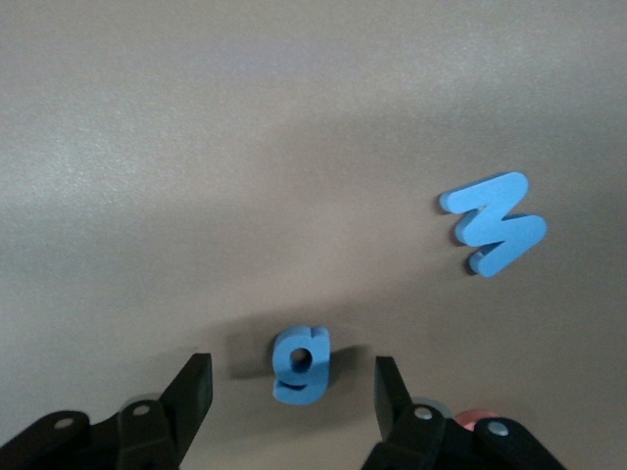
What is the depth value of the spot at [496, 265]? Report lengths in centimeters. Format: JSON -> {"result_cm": 15.3}
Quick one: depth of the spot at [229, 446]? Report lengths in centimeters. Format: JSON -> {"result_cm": 17.5}
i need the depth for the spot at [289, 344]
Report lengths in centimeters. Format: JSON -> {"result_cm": 15.8}
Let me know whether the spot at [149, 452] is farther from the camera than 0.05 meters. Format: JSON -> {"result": true}
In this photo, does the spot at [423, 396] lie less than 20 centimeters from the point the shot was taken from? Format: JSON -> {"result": true}
